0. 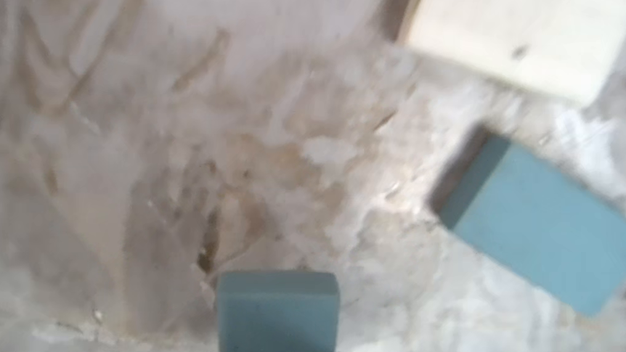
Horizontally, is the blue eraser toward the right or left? Right.
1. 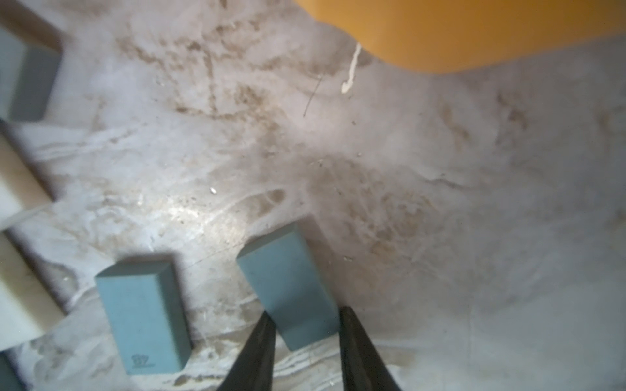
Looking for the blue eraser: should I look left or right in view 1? Left.
